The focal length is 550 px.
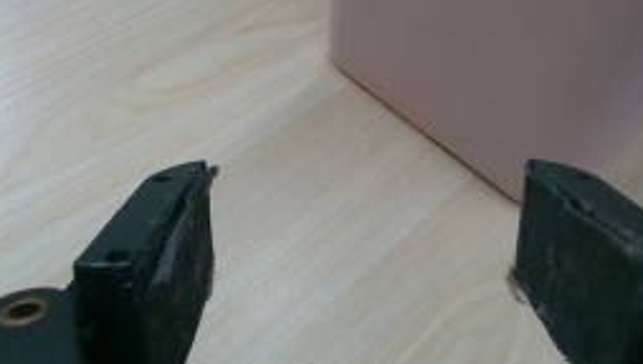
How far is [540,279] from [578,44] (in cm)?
12.1

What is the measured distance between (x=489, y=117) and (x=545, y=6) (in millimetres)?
56

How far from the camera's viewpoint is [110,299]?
70mm

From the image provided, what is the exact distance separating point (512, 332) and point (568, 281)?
0.133 m

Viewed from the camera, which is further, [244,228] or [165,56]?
[165,56]

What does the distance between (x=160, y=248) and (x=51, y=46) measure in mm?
257

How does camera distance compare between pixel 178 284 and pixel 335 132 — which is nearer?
pixel 178 284

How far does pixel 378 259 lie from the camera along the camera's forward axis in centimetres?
22.6

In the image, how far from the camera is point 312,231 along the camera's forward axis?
0.759 feet

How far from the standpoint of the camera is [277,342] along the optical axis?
0.662 feet

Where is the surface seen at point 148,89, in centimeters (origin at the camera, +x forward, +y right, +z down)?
(27.5, -8.7, -4.7)

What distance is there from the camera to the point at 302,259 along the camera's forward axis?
0.223m

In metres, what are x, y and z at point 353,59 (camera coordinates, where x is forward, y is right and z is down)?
(0.274, 0.016, -0.062)

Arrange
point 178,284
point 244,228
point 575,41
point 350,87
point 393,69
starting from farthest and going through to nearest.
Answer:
point 350,87
point 393,69
point 244,228
point 575,41
point 178,284

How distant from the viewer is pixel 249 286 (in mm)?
214

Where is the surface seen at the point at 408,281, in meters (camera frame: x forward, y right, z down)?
(0.220, 0.035, 0.040)

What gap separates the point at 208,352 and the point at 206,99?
0.128m

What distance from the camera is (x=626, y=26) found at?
174 mm

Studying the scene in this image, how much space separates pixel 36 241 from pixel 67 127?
0.061 m

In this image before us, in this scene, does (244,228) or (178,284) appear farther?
(244,228)

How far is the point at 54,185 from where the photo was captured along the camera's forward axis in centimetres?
23.6

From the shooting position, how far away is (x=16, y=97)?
0.872ft

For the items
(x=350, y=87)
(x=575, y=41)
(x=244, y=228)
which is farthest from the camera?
(x=350, y=87)
